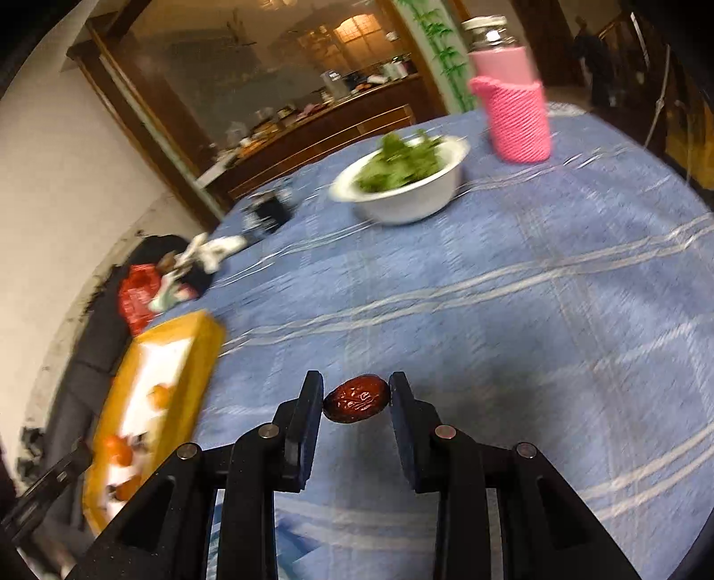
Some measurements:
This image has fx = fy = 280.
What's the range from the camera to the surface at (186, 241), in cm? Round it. About 135 centimetres from the camera.
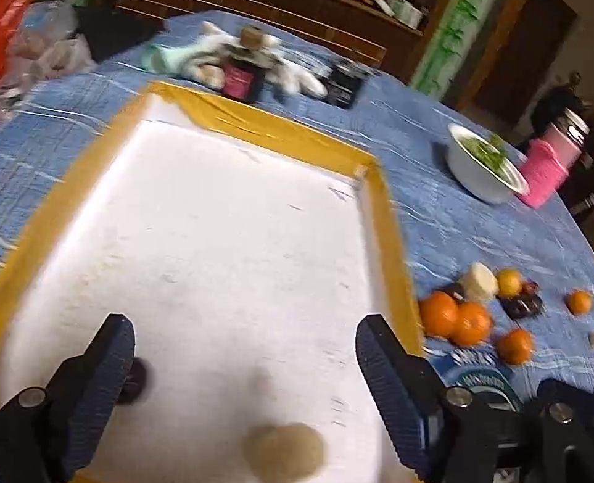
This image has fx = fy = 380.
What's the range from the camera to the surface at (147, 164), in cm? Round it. About 28 centimetres from the camera.
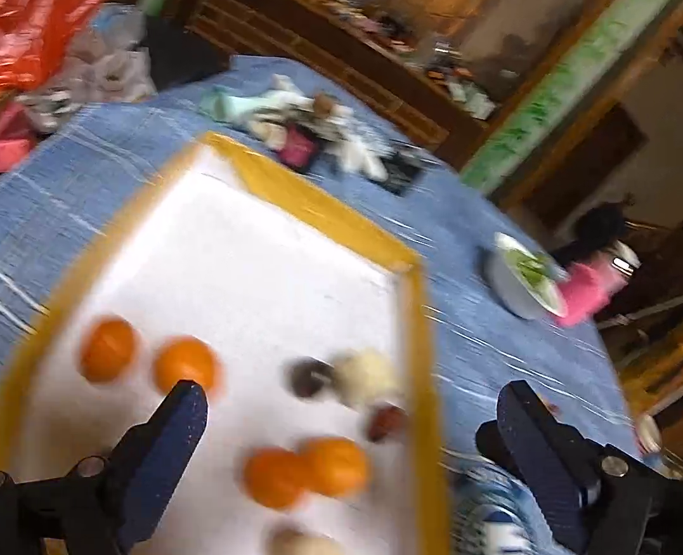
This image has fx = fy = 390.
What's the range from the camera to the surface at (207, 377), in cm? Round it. About 18 centimetres from the camera.
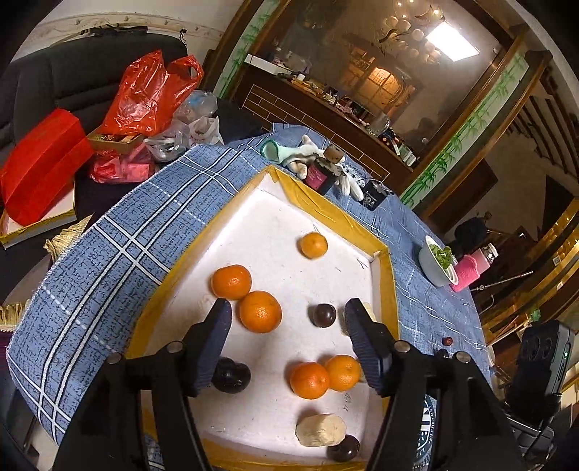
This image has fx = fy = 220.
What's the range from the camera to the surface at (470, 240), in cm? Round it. About 238 centimetres from the camera.
